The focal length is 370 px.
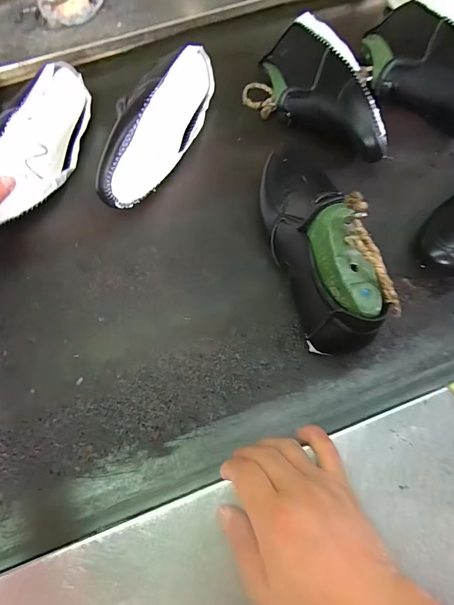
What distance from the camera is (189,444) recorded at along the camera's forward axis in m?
0.347

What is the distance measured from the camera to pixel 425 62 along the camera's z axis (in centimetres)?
48.8

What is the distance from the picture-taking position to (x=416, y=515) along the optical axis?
27.6cm

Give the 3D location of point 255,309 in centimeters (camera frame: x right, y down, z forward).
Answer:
(3.1, 0.7, 40.5)

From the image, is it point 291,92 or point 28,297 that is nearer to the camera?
point 28,297

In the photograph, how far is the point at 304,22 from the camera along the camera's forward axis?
524mm

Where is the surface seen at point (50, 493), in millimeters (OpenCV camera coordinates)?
(-161, 174, 335)

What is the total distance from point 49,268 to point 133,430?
0.227m

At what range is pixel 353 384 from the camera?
363mm

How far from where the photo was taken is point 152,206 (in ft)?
1.586

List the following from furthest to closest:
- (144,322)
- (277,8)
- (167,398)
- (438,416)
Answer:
(277,8) → (144,322) → (167,398) → (438,416)

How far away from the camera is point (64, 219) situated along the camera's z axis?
0.485 metres

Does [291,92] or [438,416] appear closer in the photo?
[438,416]

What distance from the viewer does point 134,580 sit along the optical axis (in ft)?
0.881

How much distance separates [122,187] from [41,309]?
173 millimetres

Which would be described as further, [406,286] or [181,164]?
[181,164]

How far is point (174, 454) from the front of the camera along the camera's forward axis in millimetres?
343

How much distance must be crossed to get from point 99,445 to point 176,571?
13.3 cm

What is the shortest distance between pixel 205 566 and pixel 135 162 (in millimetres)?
419

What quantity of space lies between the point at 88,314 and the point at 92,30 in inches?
21.28

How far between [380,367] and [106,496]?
28.7 cm

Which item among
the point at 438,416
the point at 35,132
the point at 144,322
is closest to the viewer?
the point at 438,416

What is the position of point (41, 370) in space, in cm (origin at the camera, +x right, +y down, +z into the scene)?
(-19.8, 7.2, 39.2)
